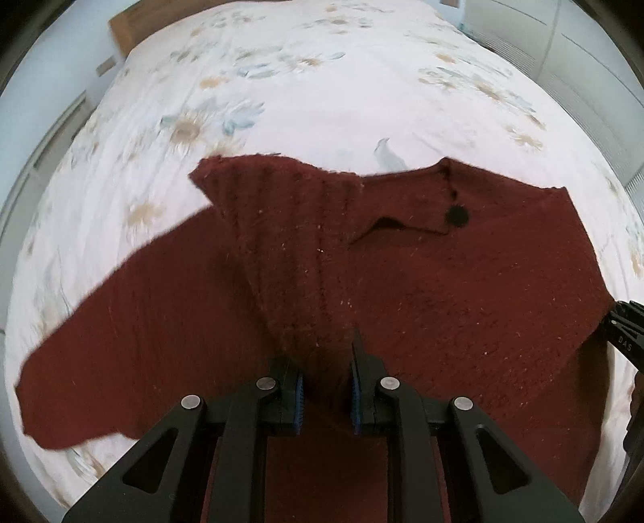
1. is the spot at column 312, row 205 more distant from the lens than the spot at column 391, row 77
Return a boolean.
False
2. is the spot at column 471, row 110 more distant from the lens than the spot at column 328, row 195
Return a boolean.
True
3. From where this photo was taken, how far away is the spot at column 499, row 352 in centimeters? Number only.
12.2
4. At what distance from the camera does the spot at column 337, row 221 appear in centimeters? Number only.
11.3
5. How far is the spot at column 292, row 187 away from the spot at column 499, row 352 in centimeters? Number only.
15.5
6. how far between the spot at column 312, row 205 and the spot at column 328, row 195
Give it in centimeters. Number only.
1.0
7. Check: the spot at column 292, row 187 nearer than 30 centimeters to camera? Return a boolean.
True
